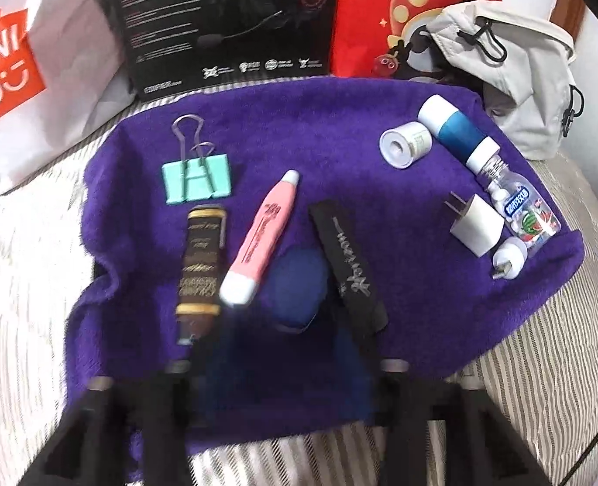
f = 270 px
**Question:** I need to know: is the purple towel at (333, 153) over 10 inches from the camera? Write 1 for yes and 0 for no.
**Answer:** 0

**Question:** Find the distance between pixel (262, 215) and the camera. A rough figure will do. Tell me briefly.
**Answer:** Looks like 6 inches.

**Question:** Find the depth of pixel (174, 164). A rough figure will do. Tell me briefly.
**Answer:** Looks like 6 inches.

**Question:** Check whether the distance from the camera to pixel (513, 262) exceeds 3 inches. Write 1 for yes and 0 for no.
**Answer:** 1

**Question:** Estimate the real-world distance between pixel (513, 262) and pixel (298, 477). A rough figure will do. Tell me briefly.
**Answer:** I'd say 7 inches.

**Question:** Camera-to-pixel (298, 477) range? A rough figure will do. Tell me briefly.
**Answer:** Pixel (298, 477) sits about 4 inches away.

**Question:** From where the camera sits, does pixel (258, 370) lie nearer than pixel (514, 227)? Write 1 for yes and 0 for no.
**Answer:** 1

**Question:** Given 5 inches, is pixel (212, 58) nearer the camera than that? Write 1 for yes and 0 for no.
**Answer:** 0

